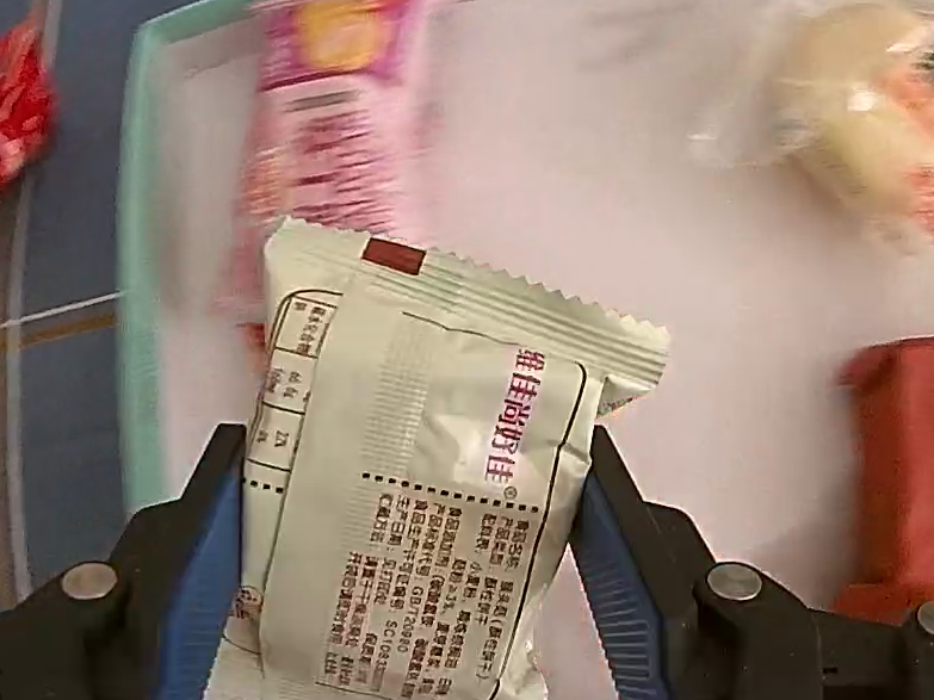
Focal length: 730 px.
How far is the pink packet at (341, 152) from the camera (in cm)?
19.1
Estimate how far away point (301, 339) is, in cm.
11.0
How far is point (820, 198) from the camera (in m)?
0.181
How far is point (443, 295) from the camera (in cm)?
11.1
